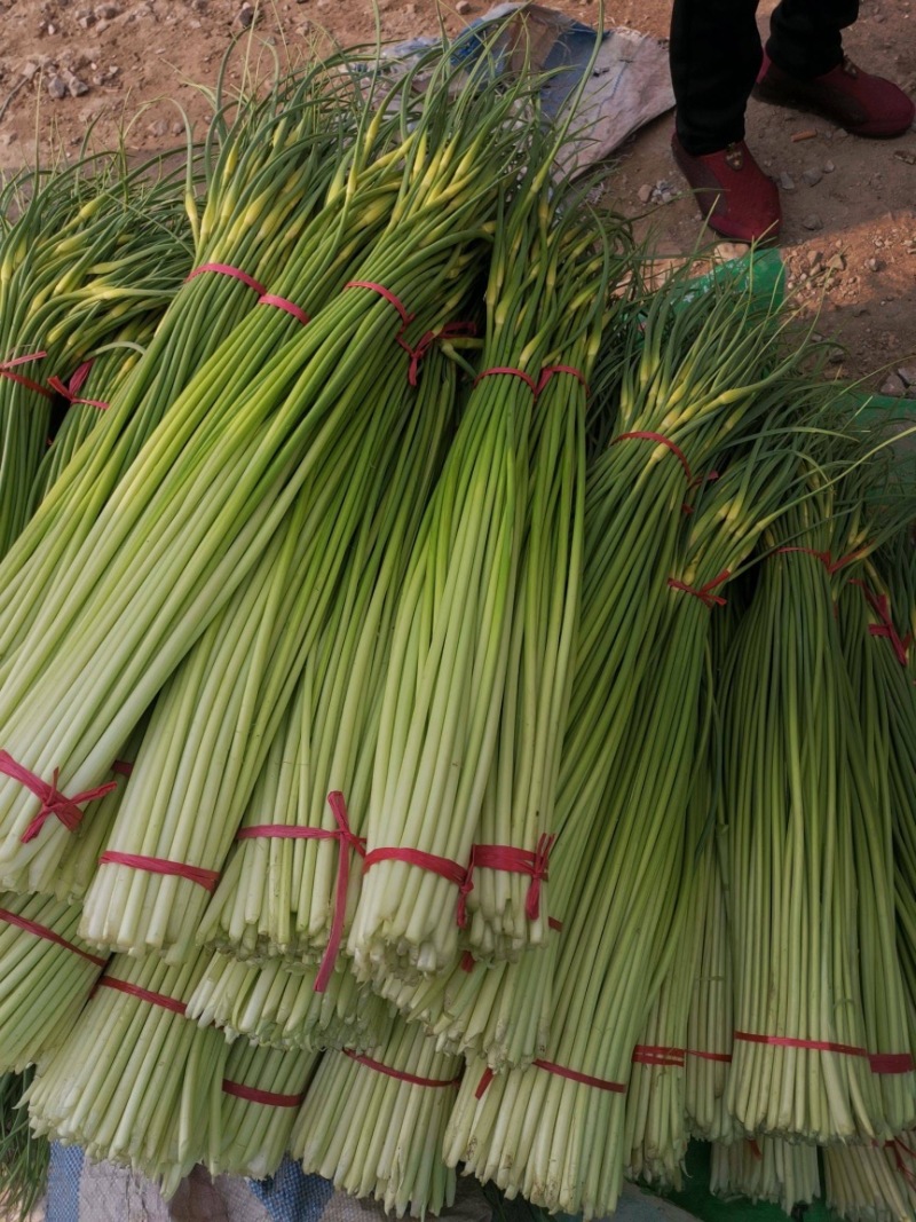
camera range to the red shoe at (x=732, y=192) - 1603 millimeters
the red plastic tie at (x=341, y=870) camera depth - 779 millimeters
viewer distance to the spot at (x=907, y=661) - 1026 millimeters
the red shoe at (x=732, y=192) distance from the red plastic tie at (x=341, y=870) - 1144 millimeters
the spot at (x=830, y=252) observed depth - 1601 millimeters
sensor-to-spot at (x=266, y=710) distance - 812 millimeters
